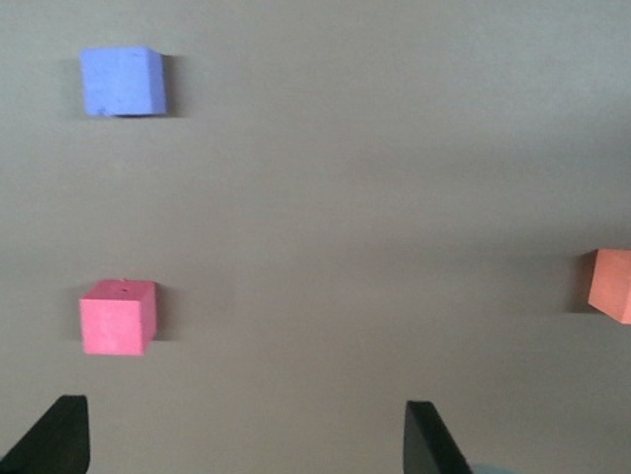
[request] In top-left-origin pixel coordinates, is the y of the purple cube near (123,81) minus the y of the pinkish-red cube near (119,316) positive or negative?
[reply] negative
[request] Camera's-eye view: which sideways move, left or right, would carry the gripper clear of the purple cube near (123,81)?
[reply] right
